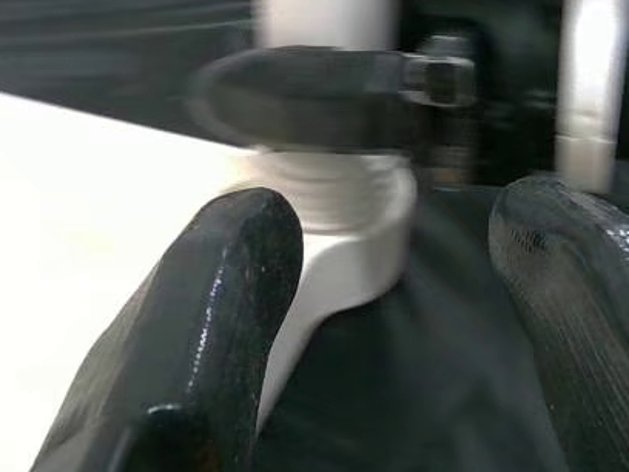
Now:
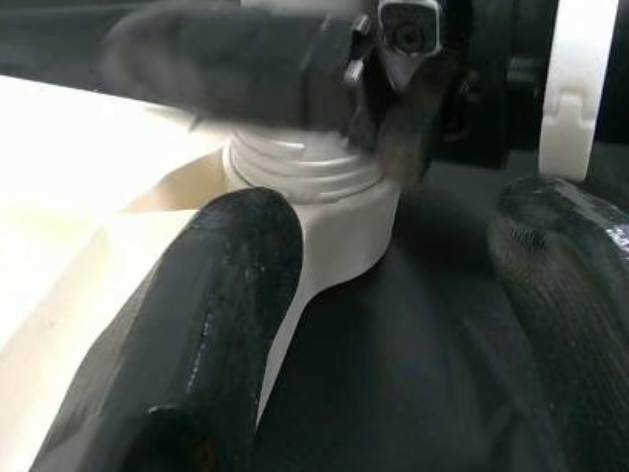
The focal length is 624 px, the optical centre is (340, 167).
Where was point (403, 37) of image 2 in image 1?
moved
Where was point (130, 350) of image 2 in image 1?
on the gripper
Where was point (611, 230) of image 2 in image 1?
on the gripper
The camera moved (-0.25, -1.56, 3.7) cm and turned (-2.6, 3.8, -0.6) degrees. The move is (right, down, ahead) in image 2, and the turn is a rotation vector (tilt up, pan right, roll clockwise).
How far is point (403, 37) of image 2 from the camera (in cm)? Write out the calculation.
Match in image 1: it moved, so can't triangulate
Depth ≈ 11.2 cm
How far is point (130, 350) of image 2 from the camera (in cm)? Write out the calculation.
Match in image 1: it moves with the camera, so can't triangulate
Depth ≈ 6.0 cm
